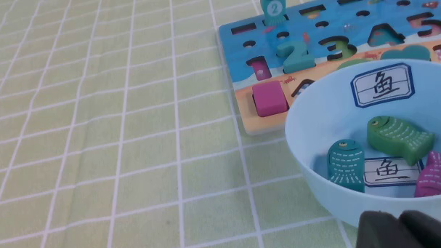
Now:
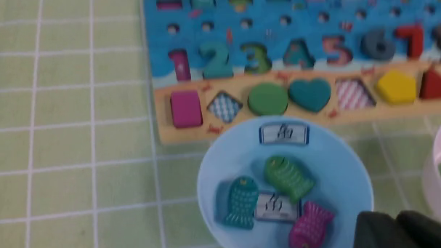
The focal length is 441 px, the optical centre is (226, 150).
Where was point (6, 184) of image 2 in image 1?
[95, 191]
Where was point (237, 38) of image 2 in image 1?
[316, 38]
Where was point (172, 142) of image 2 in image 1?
[257, 130]
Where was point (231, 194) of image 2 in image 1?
[330, 159]
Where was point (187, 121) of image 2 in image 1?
[271, 106]
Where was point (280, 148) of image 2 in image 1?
[382, 107]
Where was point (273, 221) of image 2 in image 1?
[390, 185]
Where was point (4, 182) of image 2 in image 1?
[93, 190]
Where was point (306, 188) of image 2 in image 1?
[424, 139]
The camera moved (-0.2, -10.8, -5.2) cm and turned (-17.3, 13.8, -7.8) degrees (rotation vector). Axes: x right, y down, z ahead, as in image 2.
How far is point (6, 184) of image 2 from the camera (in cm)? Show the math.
In image 1: (95, 191)
Lens distortion: small
With the camera's turn undone = (95, 191) rotated by (17.3, -13.8, 7.8) degrees = (-33, 24)
Parallax in y = 24 - 184 = -160 px
Pixels from centre = 24 - 150 = -126 px
Depth = (focal length × move down - pixels from centre × move ahead) / parallax = (441 × (-10.8) - (-126) × (-5.2)) / (-160) = (-4762.8 - 655.2) / (-160) = -5418 / (-160) = 33.9 cm
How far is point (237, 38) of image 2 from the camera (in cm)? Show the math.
In image 1: (316, 38)
Lens distortion: small
With the camera's turn undone = (316, 38) rotated by (17.3, -13.8, 7.8) degrees = (238, -108)
Parallax in y = -108 - 38 = -146 px
Pixels from centre = -108 - 150 = -258 px
Depth = (focal length × move down - pixels from centre × move ahead) / parallax = (441 × (-10.8) - (-258) × (-5.2)) / (-146) = (-4762.8 - 1341.6) / (-146) = -6104.4 / (-146) = 41.8 cm
